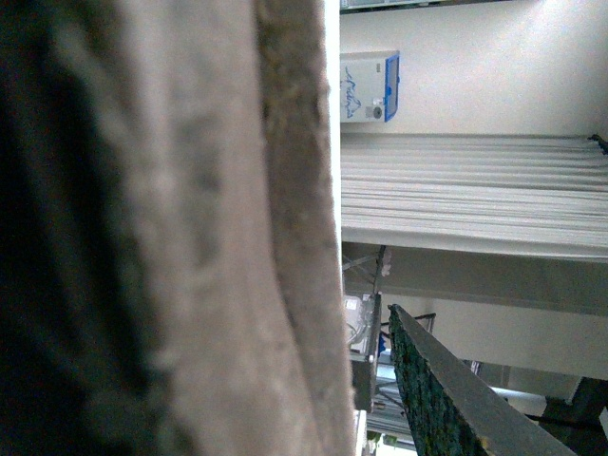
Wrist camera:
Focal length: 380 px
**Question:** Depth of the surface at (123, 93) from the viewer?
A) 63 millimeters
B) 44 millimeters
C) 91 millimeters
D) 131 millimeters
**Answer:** A) 63 millimeters

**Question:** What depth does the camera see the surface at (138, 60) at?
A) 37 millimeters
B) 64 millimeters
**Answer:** B) 64 millimeters

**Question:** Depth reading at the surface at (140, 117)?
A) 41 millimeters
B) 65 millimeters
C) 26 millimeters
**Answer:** B) 65 millimeters

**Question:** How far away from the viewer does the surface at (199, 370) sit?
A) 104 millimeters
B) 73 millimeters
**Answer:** B) 73 millimeters

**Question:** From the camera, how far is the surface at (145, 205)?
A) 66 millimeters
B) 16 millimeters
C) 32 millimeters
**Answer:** A) 66 millimeters

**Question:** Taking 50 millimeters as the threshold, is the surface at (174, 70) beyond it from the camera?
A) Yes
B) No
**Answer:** A) Yes

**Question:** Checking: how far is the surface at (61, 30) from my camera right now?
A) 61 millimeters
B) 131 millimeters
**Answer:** A) 61 millimeters

